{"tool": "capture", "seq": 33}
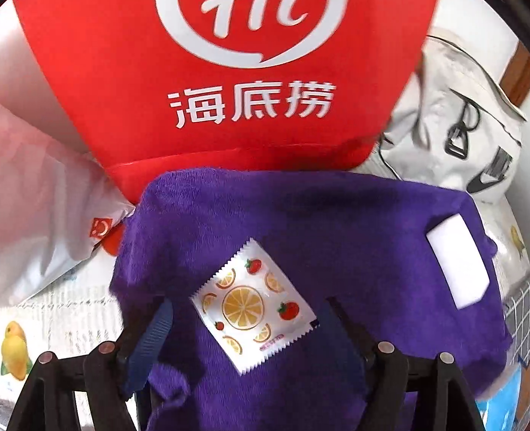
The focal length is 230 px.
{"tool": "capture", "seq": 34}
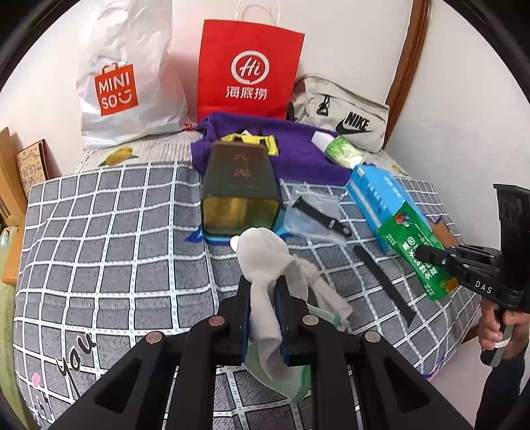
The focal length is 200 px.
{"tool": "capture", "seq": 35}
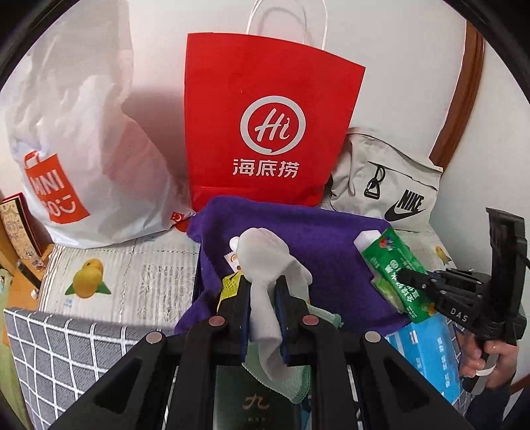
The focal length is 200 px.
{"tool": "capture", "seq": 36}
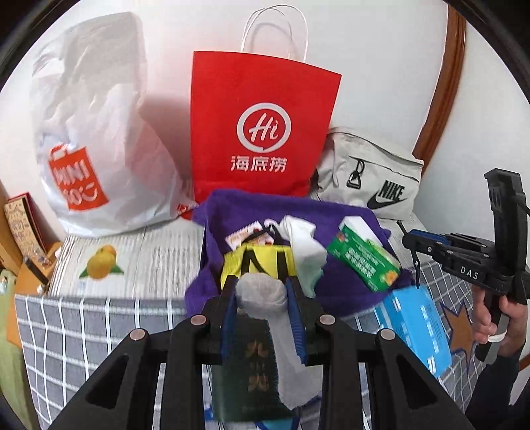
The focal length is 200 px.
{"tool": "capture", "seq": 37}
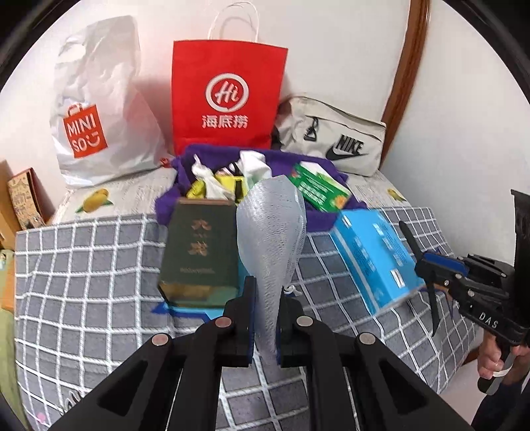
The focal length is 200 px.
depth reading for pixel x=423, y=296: 25.8 cm.
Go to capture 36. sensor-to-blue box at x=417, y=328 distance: 19.2 cm.
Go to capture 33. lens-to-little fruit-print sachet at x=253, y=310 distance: 14.7 cm.
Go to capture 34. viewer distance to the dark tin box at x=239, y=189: 19.6 cm.
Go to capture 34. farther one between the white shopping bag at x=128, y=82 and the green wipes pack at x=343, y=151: The green wipes pack.
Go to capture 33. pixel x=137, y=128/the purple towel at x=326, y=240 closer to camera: Pixel x=137, y=128.
